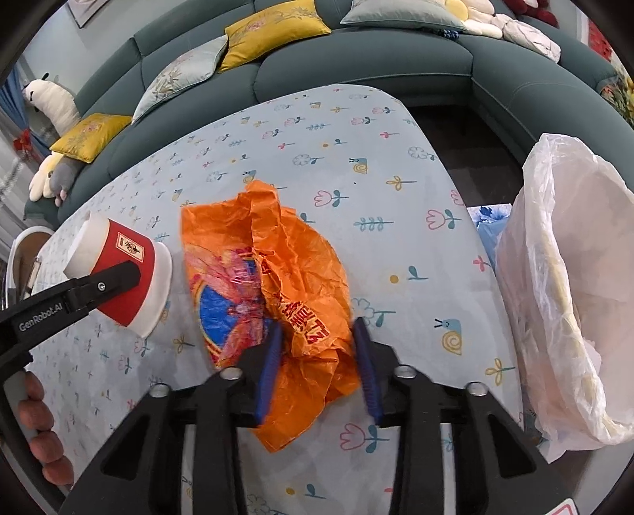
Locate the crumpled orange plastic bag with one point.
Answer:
(274, 285)
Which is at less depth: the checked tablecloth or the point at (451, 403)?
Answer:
Not in the image.
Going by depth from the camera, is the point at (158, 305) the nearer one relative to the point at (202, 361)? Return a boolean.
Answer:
False
